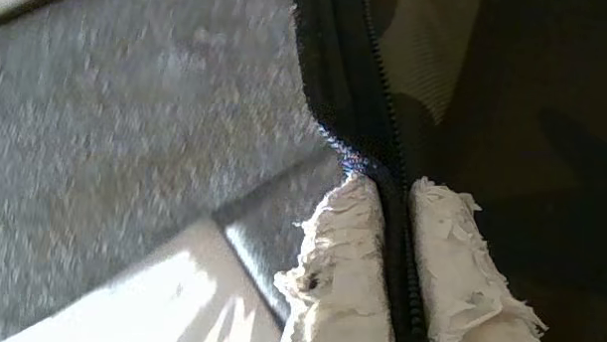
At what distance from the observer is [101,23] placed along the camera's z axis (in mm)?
657

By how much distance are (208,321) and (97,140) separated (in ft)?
0.785

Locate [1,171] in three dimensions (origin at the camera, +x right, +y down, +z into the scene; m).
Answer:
(-0.301, 0.002, 0.661)

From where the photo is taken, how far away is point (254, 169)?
696mm

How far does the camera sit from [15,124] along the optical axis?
657mm

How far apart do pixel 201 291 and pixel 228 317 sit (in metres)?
0.045

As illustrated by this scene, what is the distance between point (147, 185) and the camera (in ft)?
2.235

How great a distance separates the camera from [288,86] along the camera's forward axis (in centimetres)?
68.7

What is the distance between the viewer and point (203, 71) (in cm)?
67.4

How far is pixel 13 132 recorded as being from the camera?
659 mm

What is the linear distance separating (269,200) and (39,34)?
285mm

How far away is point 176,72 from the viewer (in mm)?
672

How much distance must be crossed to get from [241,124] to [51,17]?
0.208 meters

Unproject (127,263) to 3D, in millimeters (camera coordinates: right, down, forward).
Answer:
(-187, 100, 690)

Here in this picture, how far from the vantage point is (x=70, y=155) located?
66.7 centimetres

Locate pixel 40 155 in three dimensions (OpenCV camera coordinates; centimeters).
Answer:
(-26.3, -1.4, 66.4)

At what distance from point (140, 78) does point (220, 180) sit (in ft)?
0.424

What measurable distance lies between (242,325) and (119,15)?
0.362 metres
